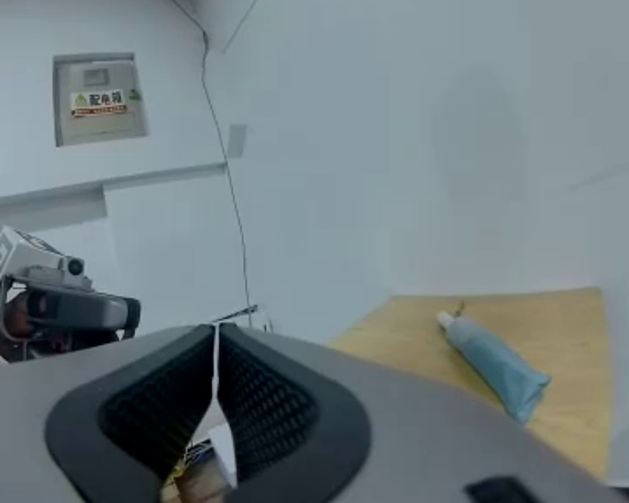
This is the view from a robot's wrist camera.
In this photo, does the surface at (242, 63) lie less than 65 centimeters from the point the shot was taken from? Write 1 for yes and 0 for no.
0
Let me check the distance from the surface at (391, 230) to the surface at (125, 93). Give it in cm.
141.9 centimeters
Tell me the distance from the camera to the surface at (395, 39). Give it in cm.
66.5 centimeters
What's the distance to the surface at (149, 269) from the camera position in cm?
107.9 centimeters
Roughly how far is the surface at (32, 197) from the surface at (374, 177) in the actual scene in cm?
145.9 centimeters
